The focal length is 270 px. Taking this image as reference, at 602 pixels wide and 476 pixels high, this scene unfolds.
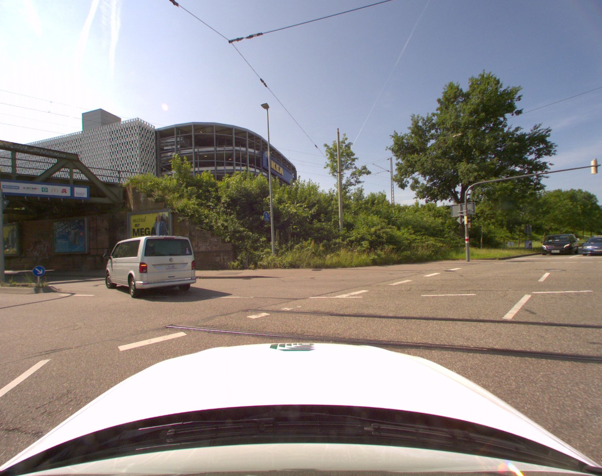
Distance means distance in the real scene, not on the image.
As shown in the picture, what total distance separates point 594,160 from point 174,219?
26888mm

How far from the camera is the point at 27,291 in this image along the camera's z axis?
32.8 feet

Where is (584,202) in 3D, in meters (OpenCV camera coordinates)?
(53.62, -6.53, 53.92)

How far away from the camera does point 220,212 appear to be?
20099 mm

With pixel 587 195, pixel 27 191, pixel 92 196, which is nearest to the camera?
pixel 27 191

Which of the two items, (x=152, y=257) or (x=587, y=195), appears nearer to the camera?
(x=152, y=257)

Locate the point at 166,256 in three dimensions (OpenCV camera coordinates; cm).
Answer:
(-406, 56, 792)

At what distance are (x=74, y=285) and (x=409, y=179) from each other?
37.2m

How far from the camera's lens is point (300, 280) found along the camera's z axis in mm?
11857

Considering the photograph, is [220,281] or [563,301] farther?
[220,281]

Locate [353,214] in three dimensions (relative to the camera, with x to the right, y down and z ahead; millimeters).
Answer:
(4810, -2090, 25090)

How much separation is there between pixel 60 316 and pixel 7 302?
436 centimetres

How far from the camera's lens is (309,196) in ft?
78.3

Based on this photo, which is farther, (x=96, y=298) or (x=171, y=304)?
(x=96, y=298)

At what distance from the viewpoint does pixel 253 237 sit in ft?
60.6

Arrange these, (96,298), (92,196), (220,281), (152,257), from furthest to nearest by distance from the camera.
(92,196)
(220,281)
(96,298)
(152,257)

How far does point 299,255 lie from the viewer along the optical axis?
660 inches

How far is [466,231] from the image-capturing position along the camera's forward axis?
38824 mm

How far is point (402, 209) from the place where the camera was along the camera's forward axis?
35942 mm

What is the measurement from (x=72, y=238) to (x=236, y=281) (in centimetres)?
1744

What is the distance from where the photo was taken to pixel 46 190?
1748 centimetres

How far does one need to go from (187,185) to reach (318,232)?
11711mm

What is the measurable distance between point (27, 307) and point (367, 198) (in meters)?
30.6
